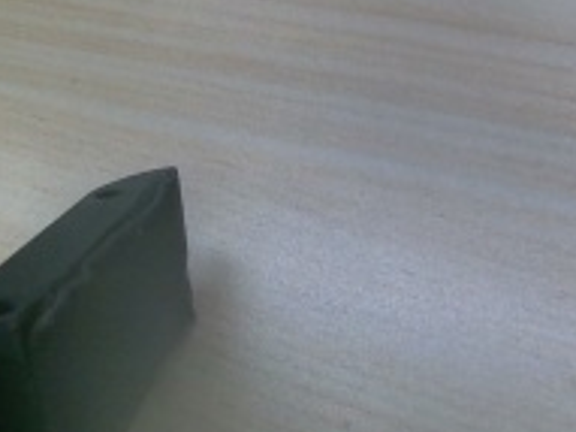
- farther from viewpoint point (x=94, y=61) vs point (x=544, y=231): point (x=94, y=61)
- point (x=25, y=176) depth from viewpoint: 0.121 meters
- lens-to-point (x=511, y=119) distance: 0.112 meters
